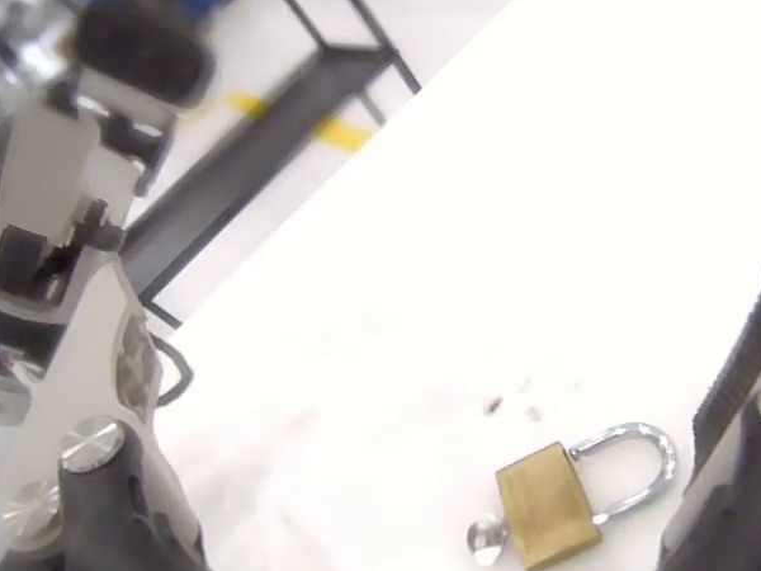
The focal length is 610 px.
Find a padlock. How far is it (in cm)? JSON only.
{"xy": [549, 519], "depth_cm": 25.0}
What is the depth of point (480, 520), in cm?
27.5
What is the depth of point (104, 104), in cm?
25.1
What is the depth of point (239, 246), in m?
2.02
